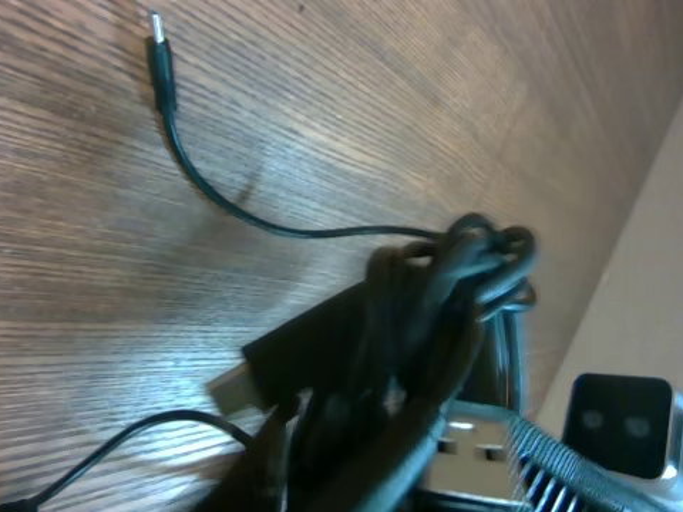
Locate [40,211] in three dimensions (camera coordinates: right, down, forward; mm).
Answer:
(-89, -13, 135)

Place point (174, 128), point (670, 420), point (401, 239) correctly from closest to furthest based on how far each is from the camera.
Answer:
1. point (174, 128)
2. point (670, 420)
3. point (401, 239)

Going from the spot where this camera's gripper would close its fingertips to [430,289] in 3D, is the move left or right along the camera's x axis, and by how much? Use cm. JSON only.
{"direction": "right", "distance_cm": 2.5}

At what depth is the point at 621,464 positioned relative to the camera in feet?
0.59

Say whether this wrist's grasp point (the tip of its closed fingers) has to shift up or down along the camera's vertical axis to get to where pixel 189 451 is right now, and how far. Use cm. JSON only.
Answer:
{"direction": "down", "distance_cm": 5.7}

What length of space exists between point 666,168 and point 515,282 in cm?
69.0

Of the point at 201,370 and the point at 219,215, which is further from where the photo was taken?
the point at 201,370

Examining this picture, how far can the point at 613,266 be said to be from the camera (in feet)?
2.27

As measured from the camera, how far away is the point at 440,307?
0.397 ft

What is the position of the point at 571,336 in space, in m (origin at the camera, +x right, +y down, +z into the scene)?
(0.342, 0.120, 0.686)

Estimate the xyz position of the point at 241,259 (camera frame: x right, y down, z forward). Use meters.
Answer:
(-0.042, 0.002, 0.195)

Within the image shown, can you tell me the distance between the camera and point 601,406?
7.67 inches

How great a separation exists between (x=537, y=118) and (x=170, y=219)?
28.9cm

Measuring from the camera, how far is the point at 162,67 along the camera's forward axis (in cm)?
14.3

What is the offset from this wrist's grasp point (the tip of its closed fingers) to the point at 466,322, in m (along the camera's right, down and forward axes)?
(0.034, -0.017, 0.025)

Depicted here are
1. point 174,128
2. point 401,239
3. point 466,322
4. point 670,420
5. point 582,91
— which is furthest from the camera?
point 582,91

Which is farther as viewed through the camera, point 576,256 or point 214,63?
point 576,256

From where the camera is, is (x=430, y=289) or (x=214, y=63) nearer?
(x=430, y=289)

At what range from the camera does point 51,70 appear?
125 mm

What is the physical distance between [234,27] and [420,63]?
107mm

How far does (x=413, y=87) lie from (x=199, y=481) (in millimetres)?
224

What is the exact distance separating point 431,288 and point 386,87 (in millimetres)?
133

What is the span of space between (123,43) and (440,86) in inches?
6.56

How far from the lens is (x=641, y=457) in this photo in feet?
0.58

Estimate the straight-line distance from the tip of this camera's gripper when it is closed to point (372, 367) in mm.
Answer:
23

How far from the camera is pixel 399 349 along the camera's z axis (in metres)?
0.12

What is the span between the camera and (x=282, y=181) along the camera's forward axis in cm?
19.6
